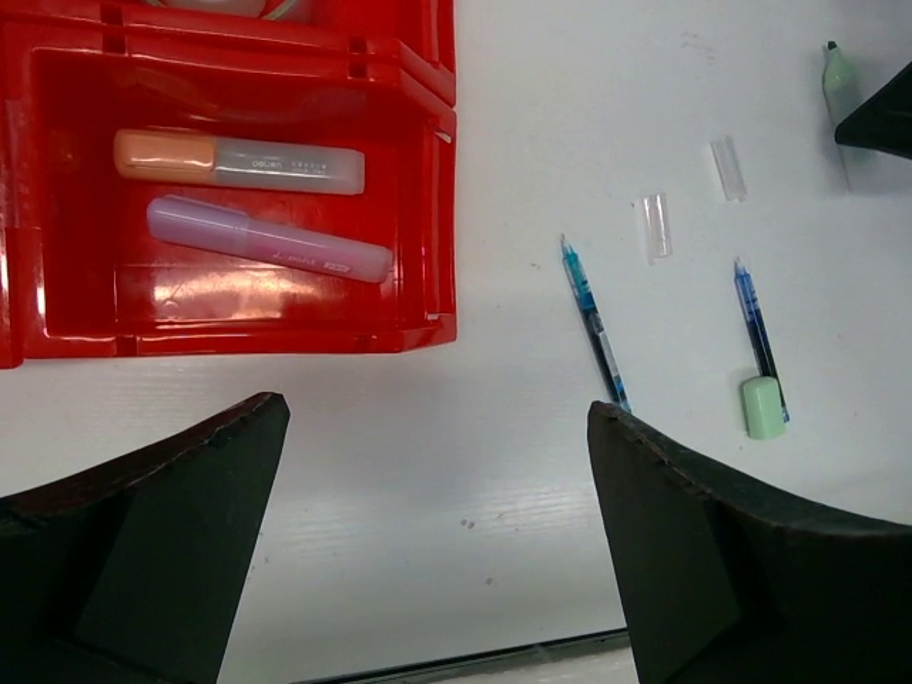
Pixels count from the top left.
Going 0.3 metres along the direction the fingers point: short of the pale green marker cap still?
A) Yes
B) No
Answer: B
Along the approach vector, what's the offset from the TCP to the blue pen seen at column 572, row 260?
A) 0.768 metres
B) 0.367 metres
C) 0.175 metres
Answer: C
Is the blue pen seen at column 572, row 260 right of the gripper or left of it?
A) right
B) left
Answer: A
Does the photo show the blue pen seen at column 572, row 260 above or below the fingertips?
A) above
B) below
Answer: A
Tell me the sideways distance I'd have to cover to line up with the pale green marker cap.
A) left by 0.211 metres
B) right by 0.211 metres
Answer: B
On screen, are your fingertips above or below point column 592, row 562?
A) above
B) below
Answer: A
